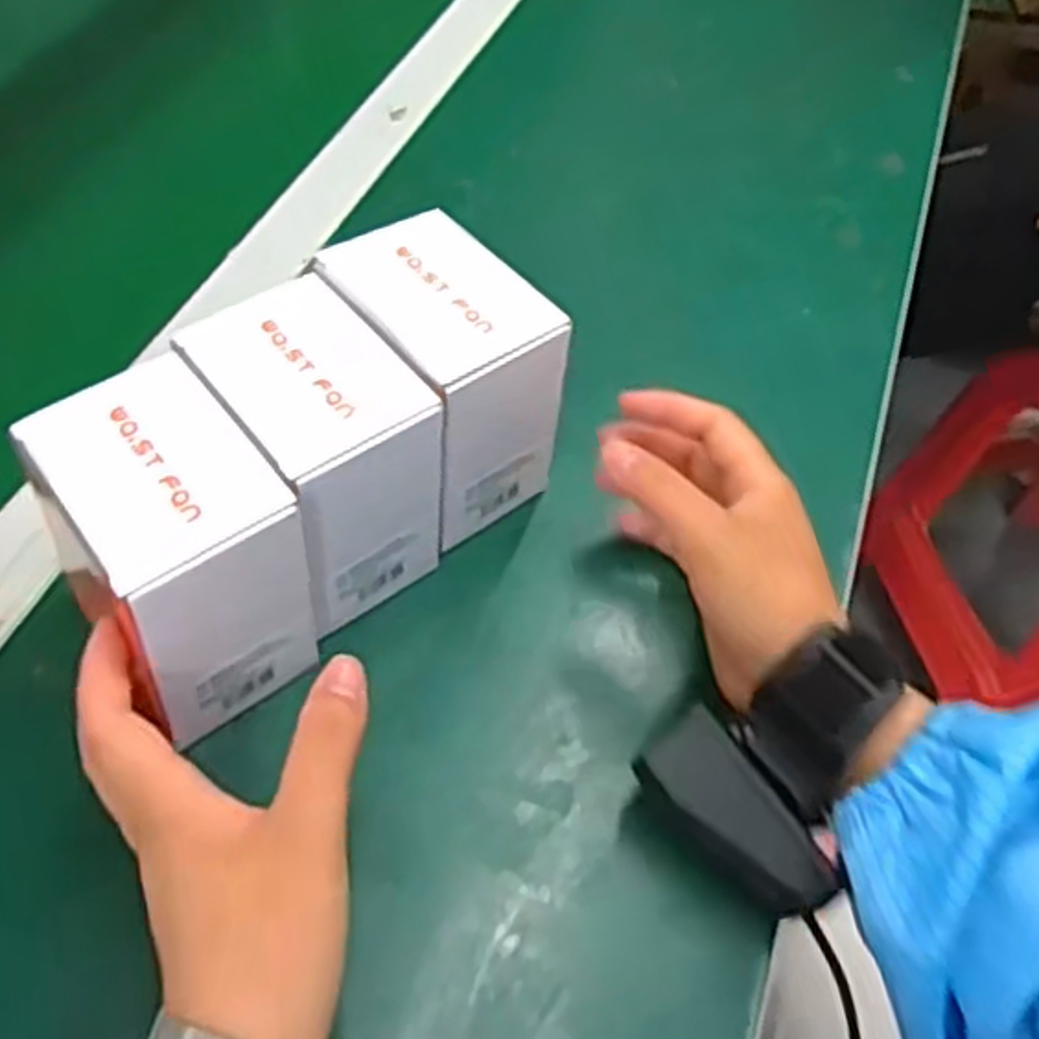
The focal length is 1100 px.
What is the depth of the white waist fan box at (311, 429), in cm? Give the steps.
Endpoints: (263, 292), (412, 585)
Real size ~ 12.7 cm
Apparent size = sqrt((412 - 263)**2 + (585 - 292)**2) = 329 px
Distance from the camera = focal length * real size / apparent size = 1100 * 12.7 / 329 = 42.5 cm
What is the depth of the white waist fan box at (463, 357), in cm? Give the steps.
Endpoints: (404, 219), (534, 498)
Real size ~ 12.7 cm
Apparent size = sqrt((534 - 404)**2 + (498 - 219)**2) = 308 px
Distance from the camera = focal length * real size / apparent size = 1100 * 12.7 / 308 = 45.4 cm
